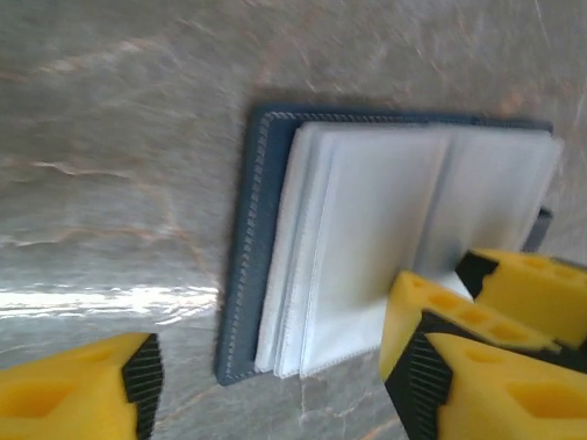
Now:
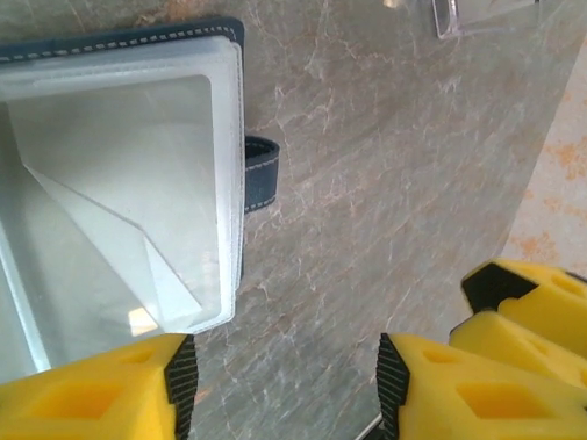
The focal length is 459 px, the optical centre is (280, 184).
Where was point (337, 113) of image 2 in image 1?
[563, 201]
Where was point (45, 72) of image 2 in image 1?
[449, 137]
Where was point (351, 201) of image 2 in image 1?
hidden
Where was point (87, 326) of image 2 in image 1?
hidden
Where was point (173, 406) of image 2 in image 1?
on the gripper
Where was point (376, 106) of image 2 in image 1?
out of view
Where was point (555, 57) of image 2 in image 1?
out of view
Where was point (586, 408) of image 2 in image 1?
on the gripper
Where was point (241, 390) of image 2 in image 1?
hidden
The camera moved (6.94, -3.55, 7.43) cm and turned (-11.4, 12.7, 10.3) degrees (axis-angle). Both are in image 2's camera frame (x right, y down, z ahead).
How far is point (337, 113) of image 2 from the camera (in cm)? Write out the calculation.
Match in image 1: (563, 201)
Lens distortion: small
Without the rotation = (563, 201) rotated by (11.4, -12.7, -10.3) degrees = (433, 74)
Shift in x = 433 − 337 = 96 px
Pixels from centre = 433 − 280 = 153 px
Depth = (focal length × move right − pixels from centre × move ahead) ÷ shift = (459 × 6.94 − 153 × 7.43) ÷ 96 = (3185.46 − 1136.79) ÷ 96 = 2048.67 ÷ 96 = 21.3 cm
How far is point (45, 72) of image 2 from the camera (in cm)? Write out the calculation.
Match in image 1: (449, 137)
Lens distortion: small
Without the rotation = (449, 137) rotated by (11.4, -12.7, -10.3) degrees = (327, 26)
Shift in x = 327 − 45 = 282 px
Pixels from centre = 327 − 280 = 47 px
Depth = (focal length × move right − pixels from centre × move ahead) ÷ shift = (459 × 6.94 − 47 × 7.43) ÷ 282 = (3185.46 − 349.21) ÷ 282 = 2836.25 ÷ 282 = 10.1 cm
